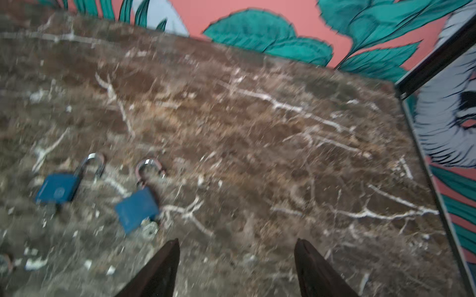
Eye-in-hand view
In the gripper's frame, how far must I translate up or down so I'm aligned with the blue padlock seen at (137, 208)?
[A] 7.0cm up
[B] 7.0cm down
B
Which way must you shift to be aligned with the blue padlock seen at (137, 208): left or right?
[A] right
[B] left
B
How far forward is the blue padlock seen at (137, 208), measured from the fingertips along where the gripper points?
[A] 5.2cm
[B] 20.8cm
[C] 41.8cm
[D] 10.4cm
D
